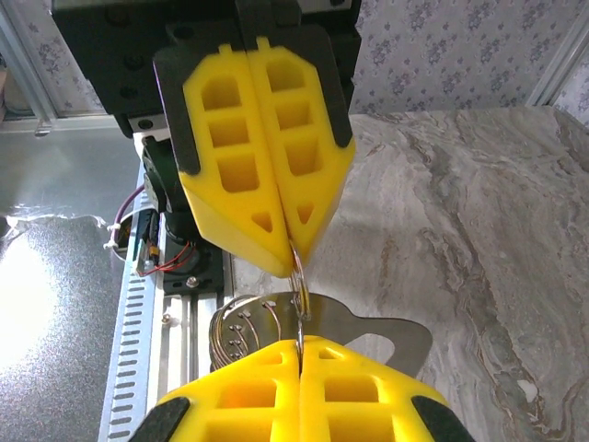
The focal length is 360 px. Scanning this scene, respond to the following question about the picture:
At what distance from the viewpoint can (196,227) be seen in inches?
17.09

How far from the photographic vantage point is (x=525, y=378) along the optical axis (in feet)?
1.234

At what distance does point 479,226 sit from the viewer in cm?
51.9

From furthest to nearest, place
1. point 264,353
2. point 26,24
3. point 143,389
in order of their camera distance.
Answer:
point 26,24 > point 143,389 > point 264,353

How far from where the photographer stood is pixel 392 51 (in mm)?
678

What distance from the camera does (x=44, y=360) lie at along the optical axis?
0.362m

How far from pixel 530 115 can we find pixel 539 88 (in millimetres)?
117

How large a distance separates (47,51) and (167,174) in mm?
411

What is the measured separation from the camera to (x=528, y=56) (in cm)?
74.2

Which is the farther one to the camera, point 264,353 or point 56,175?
point 56,175

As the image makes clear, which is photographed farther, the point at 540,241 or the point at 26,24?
the point at 26,24

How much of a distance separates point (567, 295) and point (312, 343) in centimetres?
50.1

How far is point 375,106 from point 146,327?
613 millimetres

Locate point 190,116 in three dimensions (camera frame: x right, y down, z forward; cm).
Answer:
(-2.8, -2.8, 9.7)

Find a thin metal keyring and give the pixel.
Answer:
[299,274]

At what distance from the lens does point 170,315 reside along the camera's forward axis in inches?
15.83

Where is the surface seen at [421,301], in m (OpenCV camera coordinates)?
(0.151, 0.097, 0.432)

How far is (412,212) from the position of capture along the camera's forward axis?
531mm
